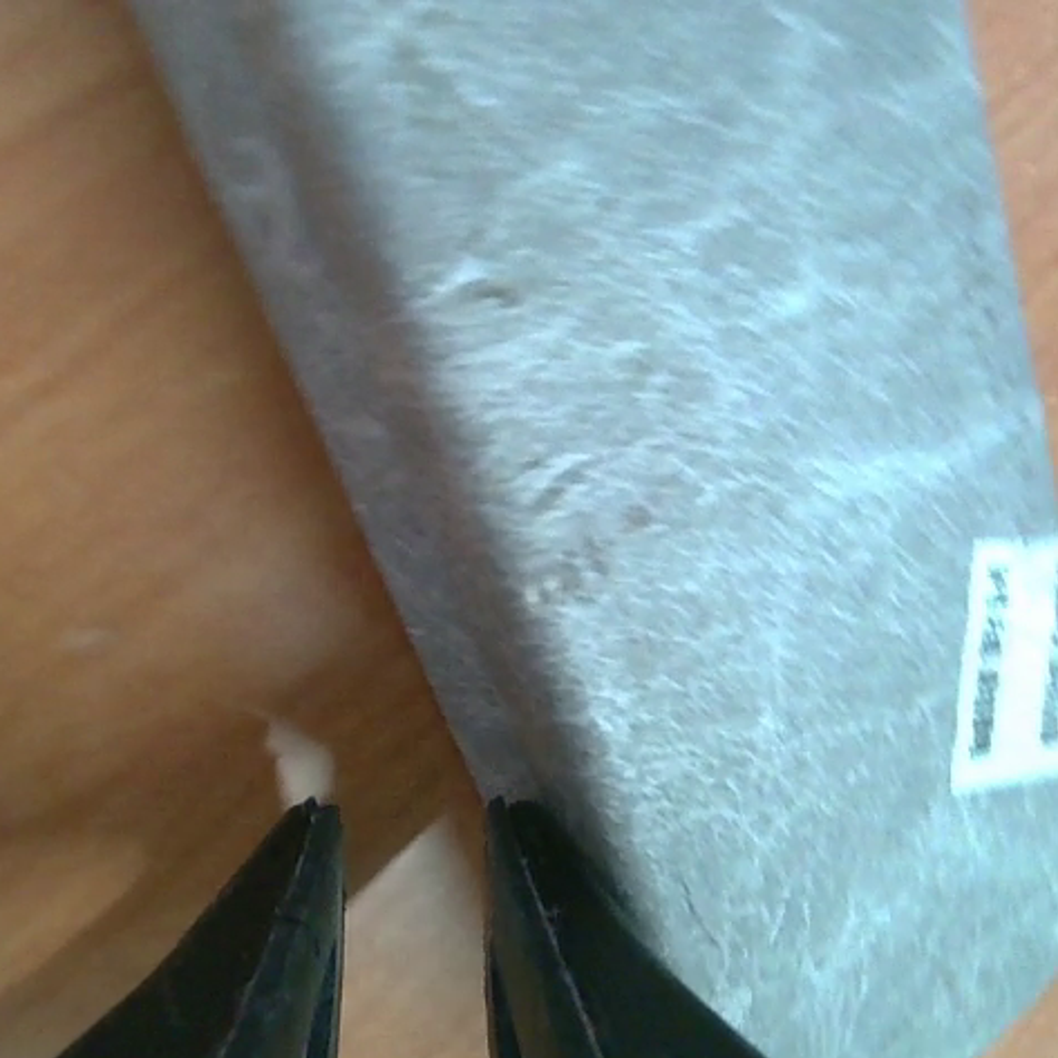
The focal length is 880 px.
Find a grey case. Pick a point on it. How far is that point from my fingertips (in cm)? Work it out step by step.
Where the fingertips would meet: pixel (414, 860), depth ~ 9.5 cm
Grey case: pixel (640, 285), depth ~ 6.9 cm
Forward = object depth - fingertip depth = 6.9 - 9.5 = -2.6 cm
Right of the fingertips ~ 1.8 cm
Down from the fingertips ~ -5.5 cm
Distance = sqrt(forward**2 + right**2 + down**2) = sqrt((-2.6)**2 + 1.8**2 + (-5.5)**2) = 6.3 cm
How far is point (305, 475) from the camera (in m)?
0.096
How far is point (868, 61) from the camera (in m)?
0.076
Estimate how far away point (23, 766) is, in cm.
8.7
